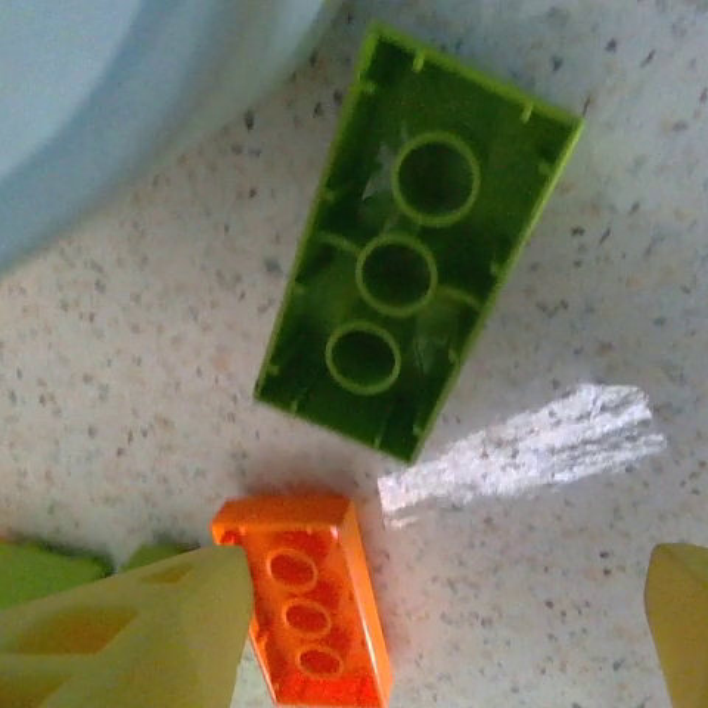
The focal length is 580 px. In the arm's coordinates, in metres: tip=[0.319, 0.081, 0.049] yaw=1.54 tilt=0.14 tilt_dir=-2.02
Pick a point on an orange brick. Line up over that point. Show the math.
Orange brick: at (306, 611)
Spot straight below the gripper: (468, 447)
Error right in the image ≈ -0.039 m
Error up in the image ≈ -0.045 m
Image right, in the arm's axes = (cos(yaw), sin(yaw)) = (cos(1.54), sin(1.54)) = (0.031, 1.000)
Image up, in the arm's axes = (-sin(yaw), cos(yaw)) = (-1.000, 0.031)
Move = error right × image right + error up × image up = -0.039 × (0.031, 1.000) + (-0.045) × (-1.000, 0.031) = (0.044, -0.040) m
New position = tip + move = (0.319, 0.081) + (0.044, -0.040) = (0.363, 0.041) m
Distance to move = √(0.044² + (-0.040)²) = 0.059 m
Lined up before moving (within 0.02 m)? 0.059 ≥ 0.02, so no
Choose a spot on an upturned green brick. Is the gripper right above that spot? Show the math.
Upturned green brick: at (415, 242)
Spot straight below the gripper: (468, 447)
Error right in the image ≈ -0.007 m
Error up in the image ≈ 0.050 m
Image right, in the arm's axes = (cos(yaw), sin(yaw)) = (cos(1.54), sin(1.54)) = (0.031, 1.000)
Image up, in the arm's axes = (-sin(yaw), cos(yaw)) = (-1.000, 0.031)
Move = error right × image right + error up × image up = -0.007 × (0.031, 1.000) + 0.050 × (-1.000, 0.031) = (-0.050, -0.005) m
New position = tip + move = (0.319, 0.081) + (-0.050, -0.005) = (0.269, 0.076) m
Distance to move = √((-0.050)² + (-0.005)²) = 0.050 m
Lined up (within 0.02 m)? 0.050 ≥ 0.02, so no
